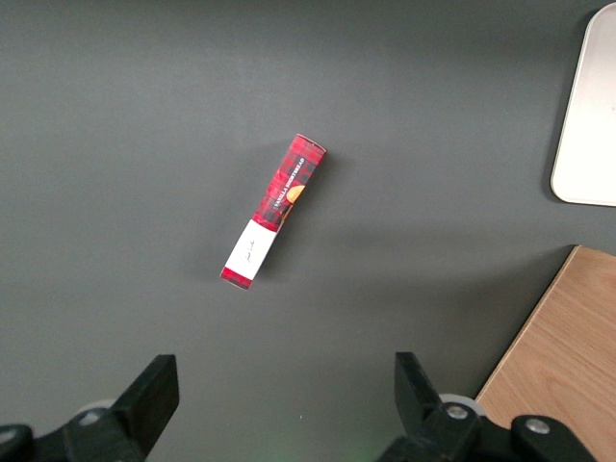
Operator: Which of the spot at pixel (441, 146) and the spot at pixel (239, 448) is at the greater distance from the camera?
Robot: the spot at pixel (239, 448)
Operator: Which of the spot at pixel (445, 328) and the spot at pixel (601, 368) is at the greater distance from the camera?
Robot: the spot at pixel (445, 328)
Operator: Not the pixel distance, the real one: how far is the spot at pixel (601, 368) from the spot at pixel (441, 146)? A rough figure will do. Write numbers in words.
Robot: thirteen inches
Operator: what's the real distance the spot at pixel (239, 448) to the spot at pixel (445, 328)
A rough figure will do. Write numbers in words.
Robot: sixteen inches
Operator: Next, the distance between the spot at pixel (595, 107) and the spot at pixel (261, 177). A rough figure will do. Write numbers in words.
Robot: nineteen inches
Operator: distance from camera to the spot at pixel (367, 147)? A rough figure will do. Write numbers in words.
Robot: twenty-one inches
